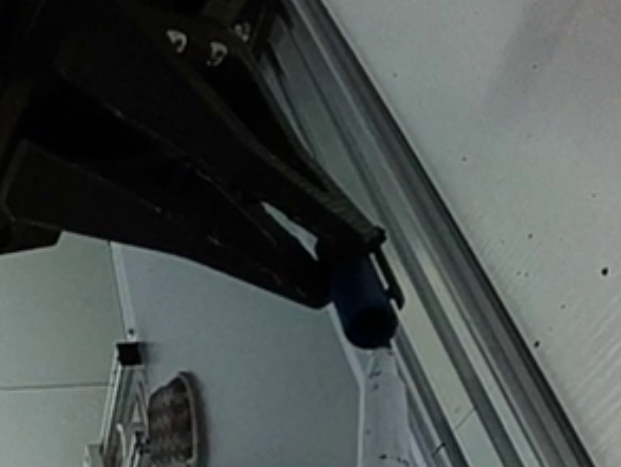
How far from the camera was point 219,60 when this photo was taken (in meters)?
0.18

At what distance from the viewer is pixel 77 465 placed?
199.2 centimetres

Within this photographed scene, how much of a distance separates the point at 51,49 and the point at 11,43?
0.042 ft

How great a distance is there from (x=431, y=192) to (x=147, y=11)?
201mm

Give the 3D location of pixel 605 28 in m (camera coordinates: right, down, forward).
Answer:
(0.101, -0.072, 0.233)

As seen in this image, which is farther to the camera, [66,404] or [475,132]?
[66,404]

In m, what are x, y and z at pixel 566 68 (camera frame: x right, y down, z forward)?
(0.093, -0.061, 0.252)

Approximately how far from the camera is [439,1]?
0.33 meters

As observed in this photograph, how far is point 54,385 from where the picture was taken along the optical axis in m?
1.71

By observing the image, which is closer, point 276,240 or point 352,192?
point 276,240

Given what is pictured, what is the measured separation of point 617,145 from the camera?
230 millimetres

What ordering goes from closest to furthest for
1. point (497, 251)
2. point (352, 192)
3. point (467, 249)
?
point (497, 251) → point (467, 249) → point (352, 192)

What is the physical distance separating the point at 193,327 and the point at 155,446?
5.45 inches

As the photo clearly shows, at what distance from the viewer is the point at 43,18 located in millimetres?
150

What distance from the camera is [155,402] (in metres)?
0.68

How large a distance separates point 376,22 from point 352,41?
2.5 centimetres

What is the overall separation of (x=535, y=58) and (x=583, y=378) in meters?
0.12

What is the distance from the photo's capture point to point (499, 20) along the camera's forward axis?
286mm

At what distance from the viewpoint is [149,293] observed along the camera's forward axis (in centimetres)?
79.2

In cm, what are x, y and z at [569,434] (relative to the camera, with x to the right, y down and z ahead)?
(9.3, 7.3, 24.5)

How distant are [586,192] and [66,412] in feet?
5.81

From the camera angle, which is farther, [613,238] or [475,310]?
[475,310]

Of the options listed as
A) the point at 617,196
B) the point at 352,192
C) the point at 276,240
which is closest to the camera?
the point at 276,240
